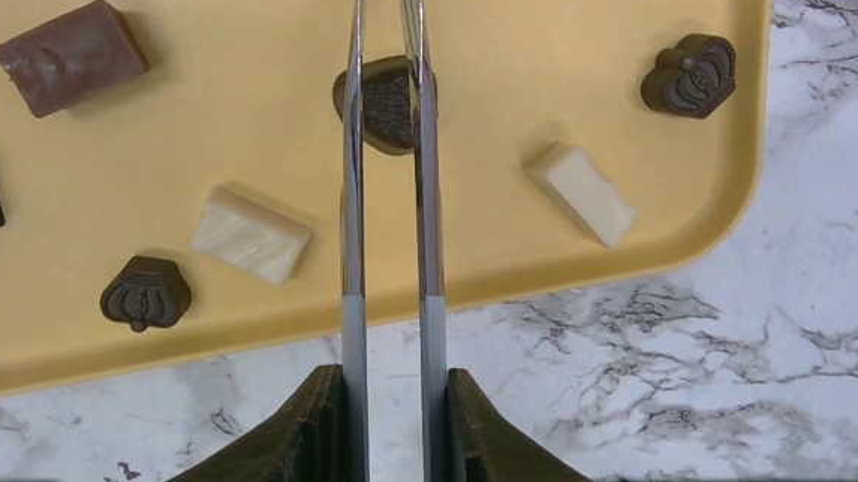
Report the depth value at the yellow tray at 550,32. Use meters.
About 0.189 m.
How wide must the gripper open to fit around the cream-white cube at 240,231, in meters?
0.021 m, roughly.
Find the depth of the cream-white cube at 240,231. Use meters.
It's roughly 0.190 m from the lens.
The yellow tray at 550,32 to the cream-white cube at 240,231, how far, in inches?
My estimate is 4.7 in.
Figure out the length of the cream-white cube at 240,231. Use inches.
Roughly 1.3 in.
